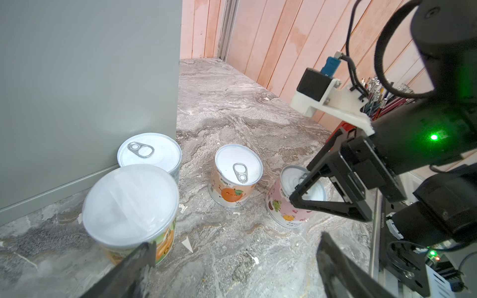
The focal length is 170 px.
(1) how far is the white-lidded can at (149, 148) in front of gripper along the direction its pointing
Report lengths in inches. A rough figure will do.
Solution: 6 in.
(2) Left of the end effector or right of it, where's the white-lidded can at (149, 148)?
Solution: Left.
